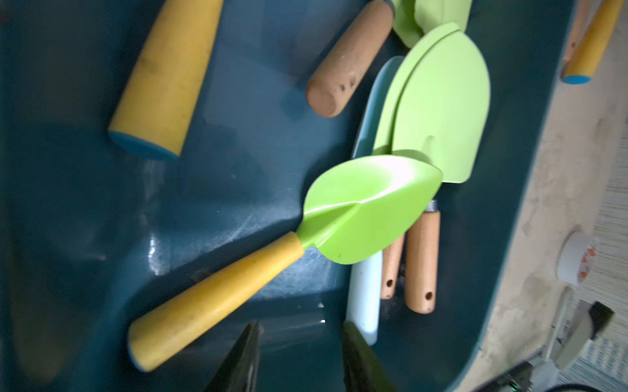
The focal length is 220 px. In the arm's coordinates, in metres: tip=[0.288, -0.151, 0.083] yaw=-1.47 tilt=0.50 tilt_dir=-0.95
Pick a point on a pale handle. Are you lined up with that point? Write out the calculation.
Pale handle: pixel (175, 323)
Spot straight below the gripper: (271, 258)
Error right in the picture ~ -0.056 m
Error up in the picture ~ -0.023 m
Picture right, in the arm's axes = (cos(yaw), sin(yaw)) = (cos(-1.47), sin(-1.47)) = (0.101, -0.995)
Picture up, in the arm's axes = (-sin(yaw), cos(yaw)) = (0.995, 0.101)
Move = error right * picture right + error up * picture up = -0.056 * (0.101, -0.995) + (-0.023) * (0.995, 0.101) = (-0.029, 0.053) m
Target = tip + move = (0.288, -0.151) + (-0.029, 0.053) = (0.259, -0.098) m
Distance to move = sqrt((-0.029)**2 + 0.053**2) = 0.060 m
Lined up (within 0.02 m)? 0.060 >= 0.02, so no
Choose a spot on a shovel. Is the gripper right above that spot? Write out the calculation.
Shovel: pixel (371, 195)
Spot straight below the gripper: (271, 258)
Error right in the picture ~ 0.075 m
Error up in the picture ~ 0.032 m
Picture right, in the arm's axes = (cos(yaw), sin(yaw)) = (cos(-1.47), sin(-1.47)) = (0.101, -0.995)
Picture up, in the arm's axes = (-sin(yaw), cos(yaw)) = (0.995, 0.101)
Move = error right * picture right + error up * picture up = 0.075 * (0.101, -0.995) + 0.032 * (0.995, 0.101) = (0.039, -0.071) m
Target = tip + move = (0.288, -0.151) + (0.039, -0.071) = (0.327, -0.222) m
Distance to move = sqrt(0.039**2 + (-0.071)**2) = 0.081 m
Lined up (within 0.02 m)? 0.081 >= 0.02, so no
